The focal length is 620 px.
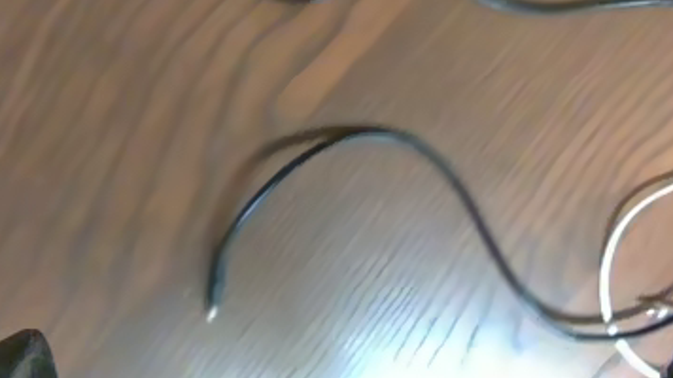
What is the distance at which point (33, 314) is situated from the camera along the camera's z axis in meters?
0.31

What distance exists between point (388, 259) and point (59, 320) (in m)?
0.17

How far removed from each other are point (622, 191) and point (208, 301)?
235mm

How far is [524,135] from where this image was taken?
0.33m

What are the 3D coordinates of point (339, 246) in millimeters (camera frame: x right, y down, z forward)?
(2, 30, 323)

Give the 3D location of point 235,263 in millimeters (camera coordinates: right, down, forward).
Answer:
(-51, 38, 316)

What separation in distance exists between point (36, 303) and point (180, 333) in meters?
0.07

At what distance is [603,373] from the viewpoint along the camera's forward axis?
35.8cm

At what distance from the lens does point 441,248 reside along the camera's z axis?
0.33 meters

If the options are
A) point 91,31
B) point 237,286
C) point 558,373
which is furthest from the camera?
point 558,373

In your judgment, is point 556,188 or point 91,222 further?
point 556,188

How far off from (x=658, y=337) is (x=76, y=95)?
348 mm

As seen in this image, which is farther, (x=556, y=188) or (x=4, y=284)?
(x=556, y=188)

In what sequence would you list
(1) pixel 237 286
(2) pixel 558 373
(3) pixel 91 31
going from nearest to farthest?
(3) pixel 91 31 → (1) pixel 237 286 → (2) pixel 558 373

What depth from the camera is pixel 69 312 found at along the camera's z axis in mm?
308

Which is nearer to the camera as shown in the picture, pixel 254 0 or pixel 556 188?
pixel 254 0

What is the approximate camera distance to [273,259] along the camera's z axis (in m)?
0.32

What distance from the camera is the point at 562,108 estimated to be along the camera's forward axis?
32.9 cm

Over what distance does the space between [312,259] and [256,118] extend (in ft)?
0.26

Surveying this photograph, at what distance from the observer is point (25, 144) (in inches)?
11.54

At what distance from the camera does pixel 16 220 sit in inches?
11.72

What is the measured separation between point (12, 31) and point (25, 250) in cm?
10.4

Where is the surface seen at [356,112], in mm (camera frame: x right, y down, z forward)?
(10, -39, 313)
